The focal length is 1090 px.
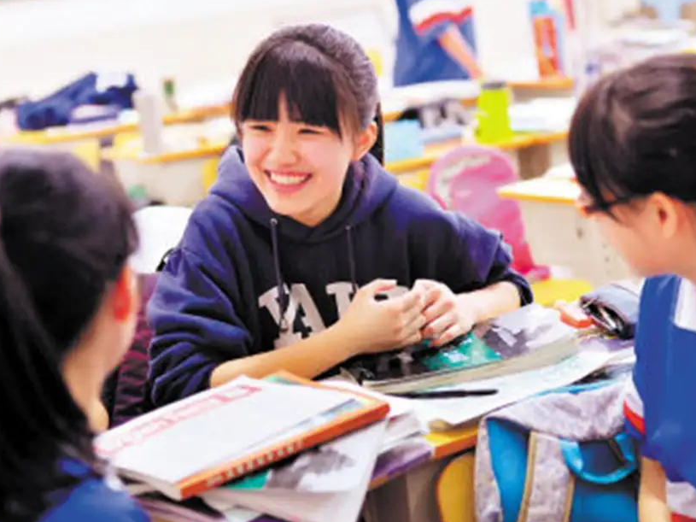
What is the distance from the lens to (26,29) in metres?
5.68

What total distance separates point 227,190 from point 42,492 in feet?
3.24

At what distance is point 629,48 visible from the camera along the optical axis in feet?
13.9

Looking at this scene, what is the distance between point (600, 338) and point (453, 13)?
286 centimetres

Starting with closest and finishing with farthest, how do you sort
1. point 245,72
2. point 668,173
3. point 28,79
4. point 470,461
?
1. point 668,173
2. point 470,461
3. point 245,72
4. point 28,79

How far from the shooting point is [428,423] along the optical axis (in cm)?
153

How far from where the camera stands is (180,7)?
5959 millimetres

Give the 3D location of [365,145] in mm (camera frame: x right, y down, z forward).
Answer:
(31, -207, 1955)

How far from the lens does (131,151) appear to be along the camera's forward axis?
4212 millimetres

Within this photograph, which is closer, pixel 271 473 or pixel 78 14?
pixel 271 473

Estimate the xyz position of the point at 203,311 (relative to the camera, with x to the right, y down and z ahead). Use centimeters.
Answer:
(-24, 8, 181)

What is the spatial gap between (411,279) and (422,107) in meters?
2.15

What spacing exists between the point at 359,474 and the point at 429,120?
2.92 meters

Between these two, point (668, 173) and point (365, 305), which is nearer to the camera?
point (668, 173)

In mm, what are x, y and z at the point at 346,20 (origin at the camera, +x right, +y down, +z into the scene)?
(-9, -1358, 6181)

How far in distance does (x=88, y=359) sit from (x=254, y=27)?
17.2 ft

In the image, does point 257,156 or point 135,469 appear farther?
point 257,156

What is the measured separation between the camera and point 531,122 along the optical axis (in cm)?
391

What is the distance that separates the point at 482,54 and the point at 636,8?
1118mm

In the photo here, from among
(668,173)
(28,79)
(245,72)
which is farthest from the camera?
(28,79)

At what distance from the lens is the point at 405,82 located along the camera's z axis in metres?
4.54

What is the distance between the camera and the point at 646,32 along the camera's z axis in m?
4.68

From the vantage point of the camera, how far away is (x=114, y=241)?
3.52 ft
